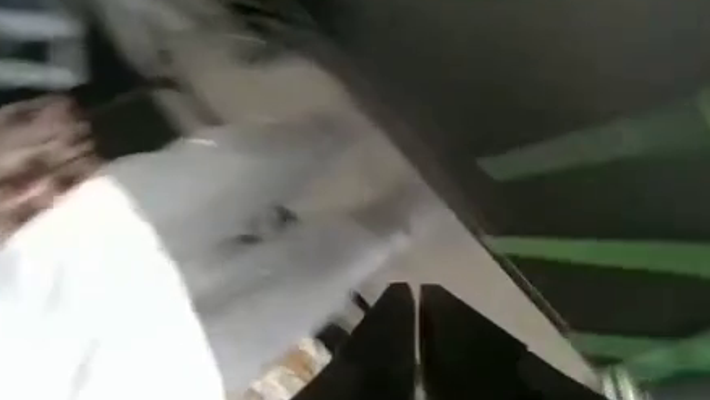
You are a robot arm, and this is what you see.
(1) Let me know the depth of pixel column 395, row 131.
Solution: 34.1 cm
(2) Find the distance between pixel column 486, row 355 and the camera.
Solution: 7.1 cm
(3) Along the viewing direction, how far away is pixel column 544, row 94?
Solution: 25.9 cm
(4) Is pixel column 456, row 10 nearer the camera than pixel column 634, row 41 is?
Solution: No
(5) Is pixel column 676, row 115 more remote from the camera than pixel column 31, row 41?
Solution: No
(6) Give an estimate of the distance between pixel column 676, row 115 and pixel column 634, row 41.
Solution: 3.7 cm
